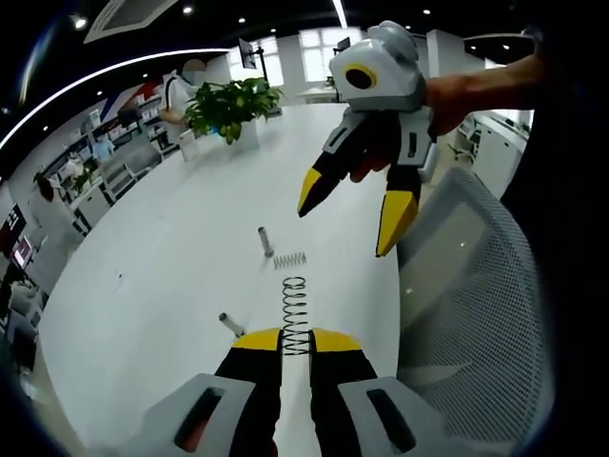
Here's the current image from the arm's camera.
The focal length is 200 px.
Query: How far does the spot at pixel (295, 269) lie from the point of view of this shot, in millimetres?
Result: About 315 millimetres
Query: Range to the spot at pixel (423, 86), in millimetres?
Result: About 116 millimetres
Query: ok so the spot at pixel (466, 213) and the spot at pixel (206, 226), which one is further away from the camera in this shot
Result: The spot at pixel (206, 226)
Query: Find the depth of the spot at pixel (448, 163). I need it in millimetres.
Result: About 2108 millimetres
Query: Find the distance between the spot at pixel (466, 213) and the spot at pixel (162, 199). I need it in millimetres.
Result: About 813 millimetres
Query: Please tell me whether the spot at pixel (230, 324) or the spot at pixel (162, 199) is farther from the camera.
Result: The spot at pixel (162, 199)
